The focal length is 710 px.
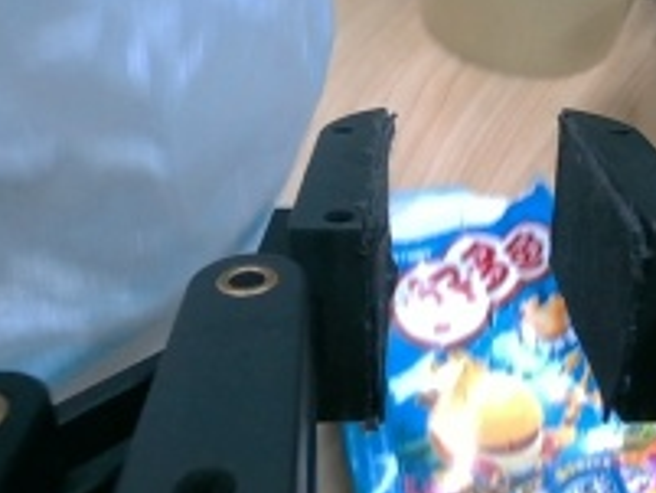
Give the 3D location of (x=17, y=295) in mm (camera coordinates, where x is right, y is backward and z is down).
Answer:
(-53, -131, 8)

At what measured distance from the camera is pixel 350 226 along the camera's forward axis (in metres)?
0.082

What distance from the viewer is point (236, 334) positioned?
2.74 inches

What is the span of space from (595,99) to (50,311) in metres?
0.357

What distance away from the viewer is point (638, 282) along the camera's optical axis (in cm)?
7.9

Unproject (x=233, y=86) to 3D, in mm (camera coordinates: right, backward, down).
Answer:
(-18, -137, -31)

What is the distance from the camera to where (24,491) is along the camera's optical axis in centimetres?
6.2

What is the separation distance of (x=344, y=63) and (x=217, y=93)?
0.303 meters

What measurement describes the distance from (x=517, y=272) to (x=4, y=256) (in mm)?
215

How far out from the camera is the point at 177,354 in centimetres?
6.8

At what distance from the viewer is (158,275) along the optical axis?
0.145 meters

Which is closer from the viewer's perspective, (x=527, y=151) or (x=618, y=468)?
(x=618, y=468)

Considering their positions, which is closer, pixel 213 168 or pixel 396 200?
pixel 213 168

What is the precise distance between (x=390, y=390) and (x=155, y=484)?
0.225m

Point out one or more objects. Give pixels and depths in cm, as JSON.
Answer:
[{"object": "snack bag", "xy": [484, 370], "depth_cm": 27.1}]

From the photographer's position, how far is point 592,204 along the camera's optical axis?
93mm

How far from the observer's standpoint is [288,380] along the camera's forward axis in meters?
0.063

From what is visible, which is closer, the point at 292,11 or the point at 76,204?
the point at 76,204
